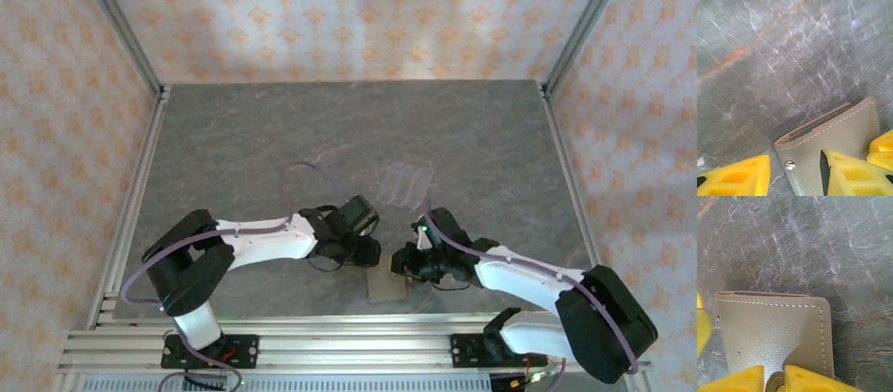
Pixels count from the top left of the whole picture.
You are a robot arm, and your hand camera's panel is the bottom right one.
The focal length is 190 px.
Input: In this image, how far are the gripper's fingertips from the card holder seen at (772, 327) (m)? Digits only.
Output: 0.022
